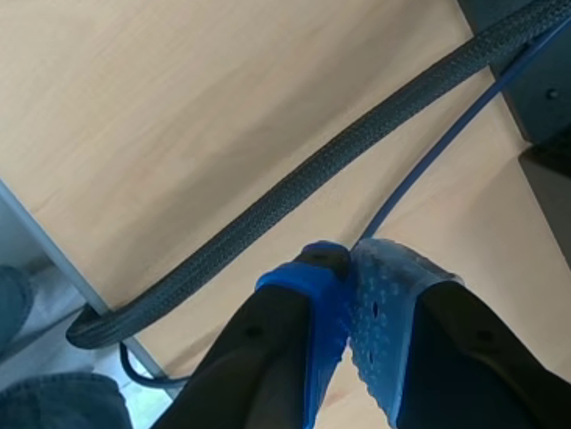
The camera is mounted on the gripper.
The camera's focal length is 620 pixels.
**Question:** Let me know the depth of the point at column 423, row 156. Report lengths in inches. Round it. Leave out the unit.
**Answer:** 12

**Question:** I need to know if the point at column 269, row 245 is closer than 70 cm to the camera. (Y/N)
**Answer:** Y

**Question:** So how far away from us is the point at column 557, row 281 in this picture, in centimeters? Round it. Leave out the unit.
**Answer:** 35

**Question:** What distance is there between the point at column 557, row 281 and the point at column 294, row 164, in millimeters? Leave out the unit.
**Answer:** 168

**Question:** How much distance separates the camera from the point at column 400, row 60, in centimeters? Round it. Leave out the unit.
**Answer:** 30

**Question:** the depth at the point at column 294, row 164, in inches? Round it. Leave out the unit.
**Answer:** 12

